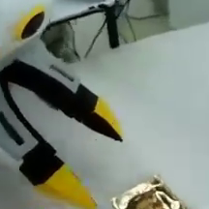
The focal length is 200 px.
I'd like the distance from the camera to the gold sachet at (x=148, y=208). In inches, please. approx. 7.6 inches
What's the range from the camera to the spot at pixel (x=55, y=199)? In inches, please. approx. 8.5 inches
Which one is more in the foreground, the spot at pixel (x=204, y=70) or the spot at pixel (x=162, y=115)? the spot at pixel (x=162, y=115)
